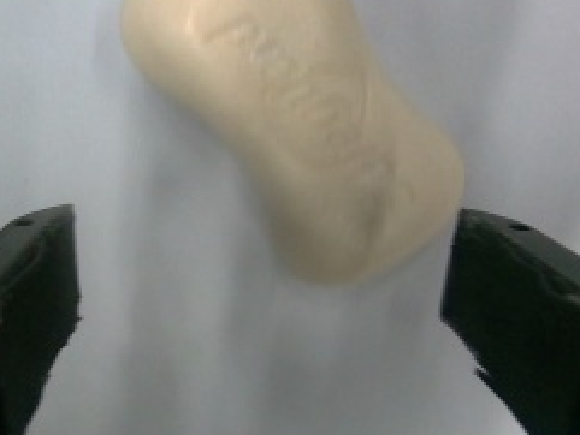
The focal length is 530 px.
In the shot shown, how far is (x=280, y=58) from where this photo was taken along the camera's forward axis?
0.353 feet

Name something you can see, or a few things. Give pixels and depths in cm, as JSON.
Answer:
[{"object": "soap bar", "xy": [297, 99], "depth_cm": 11.1}]

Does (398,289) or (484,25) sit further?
(398,289)

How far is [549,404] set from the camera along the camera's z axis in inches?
3.30

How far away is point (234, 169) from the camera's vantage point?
14.7cm

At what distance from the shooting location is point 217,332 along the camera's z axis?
6.47 inches

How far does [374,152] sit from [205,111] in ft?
0.125

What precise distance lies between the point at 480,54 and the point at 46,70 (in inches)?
4.54

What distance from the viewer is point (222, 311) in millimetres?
162

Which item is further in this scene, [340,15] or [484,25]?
[484,25]

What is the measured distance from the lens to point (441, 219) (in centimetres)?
12.5

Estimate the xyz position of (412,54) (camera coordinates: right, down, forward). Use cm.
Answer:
(3.2, -4.4, 14.5)

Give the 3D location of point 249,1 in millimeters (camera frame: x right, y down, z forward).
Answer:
(-8, -43, 104)

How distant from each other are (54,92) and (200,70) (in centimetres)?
5.0

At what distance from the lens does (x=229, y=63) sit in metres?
0.107

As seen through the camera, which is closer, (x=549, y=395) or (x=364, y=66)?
(x=549, y=395)

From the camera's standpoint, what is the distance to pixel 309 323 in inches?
6.63
